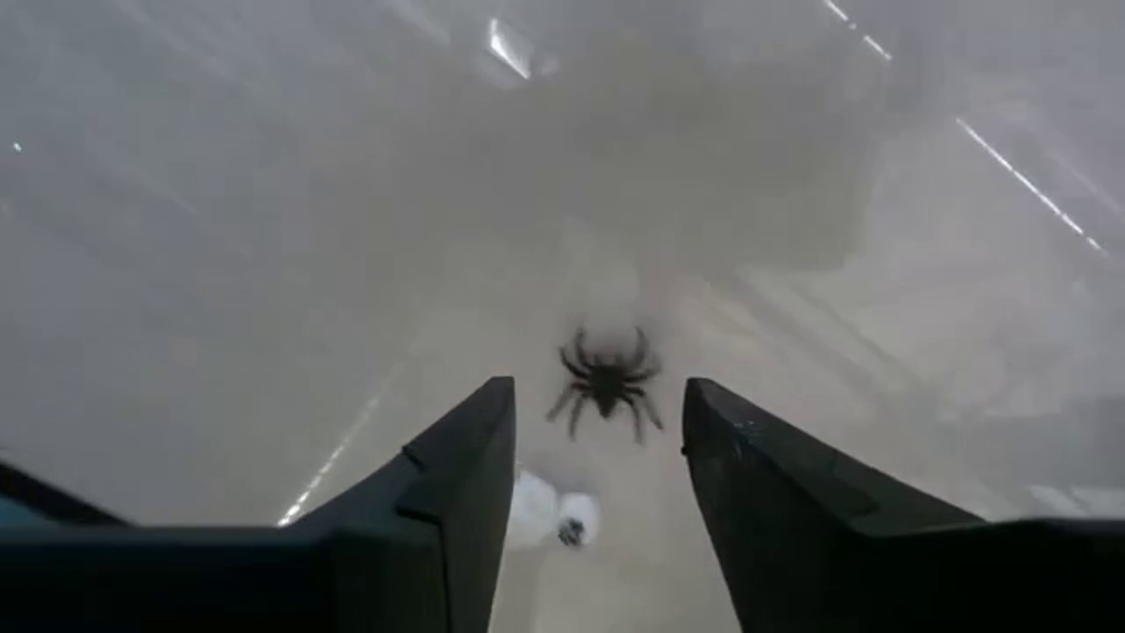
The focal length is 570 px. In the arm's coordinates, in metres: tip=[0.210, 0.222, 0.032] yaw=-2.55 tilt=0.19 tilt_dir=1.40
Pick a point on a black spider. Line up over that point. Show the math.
Black spider: pixel (607, 384)
Spot straight below the gripper: (622, 331)
Gap right in the image ≈ -0.002 m
Gap up in the image ≈ -0.014 m
Image right, in the arm's axes = (cos(yaw), sin(yaw)) = (cos(-2.55), sin(-2.55)) = (-0.830, -0.558)
Image up, in the arm's axes = (-sin(yaw), cos(yaw)) = (0.558, -0.830)
Move = gap right × image right + gap up × image up = -0.002 × (-0.830, -0.558) + (-0.014) × (0.558, -0.830) = (-0.006, 0.013) m
New position = tip + move = (0.210, 0.222) + (-0.006, 0.013) = (0.204, 0.235) m
Distance to move = √((-0.006)² + 0.013²) = 0.014 m
Already lined up (within 0.02 m)? 0.014 < 0.02, so yes
